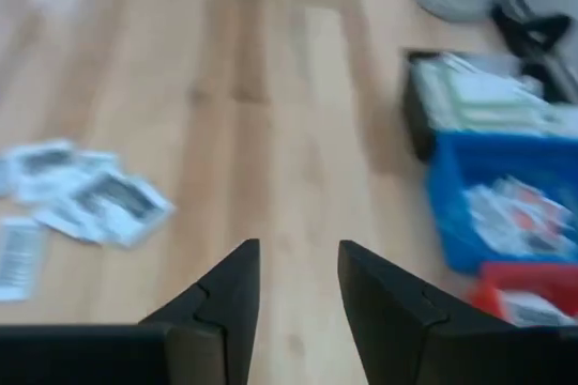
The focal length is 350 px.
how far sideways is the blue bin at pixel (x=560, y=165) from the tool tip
right by 255 mm
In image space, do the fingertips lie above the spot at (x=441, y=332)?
yes
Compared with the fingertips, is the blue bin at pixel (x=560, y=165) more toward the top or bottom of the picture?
top
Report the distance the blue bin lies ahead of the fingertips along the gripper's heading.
about 207 mm
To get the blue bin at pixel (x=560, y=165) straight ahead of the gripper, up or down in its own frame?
down
